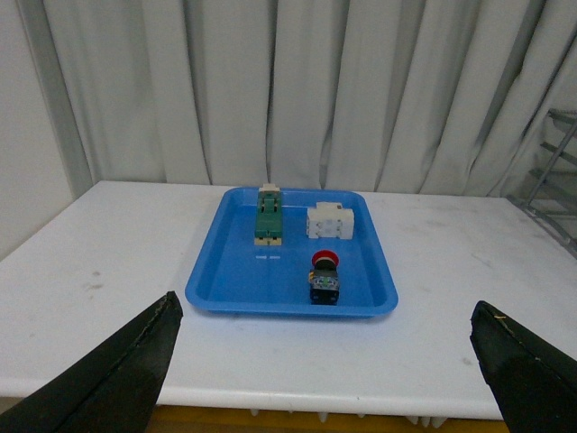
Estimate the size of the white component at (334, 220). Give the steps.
Real size ≈ 7.7 cm
Opposite edges: (306, 219), (353, 221)
Size in the image = √((353 - 306)² + (221 - 219)²) = 47 px
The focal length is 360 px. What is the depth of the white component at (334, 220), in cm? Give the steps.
Distance = focal length × real size / size in the image = 360 × 7.7 / 47 = 59.0 cm
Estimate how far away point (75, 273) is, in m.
0.512
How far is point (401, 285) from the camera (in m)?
0.512
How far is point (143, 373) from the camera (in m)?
0.080
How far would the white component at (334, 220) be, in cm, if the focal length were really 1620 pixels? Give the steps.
Distance = focal length × real size / size in the image = 1620 × 7.7 / 47 = 265.4 cm
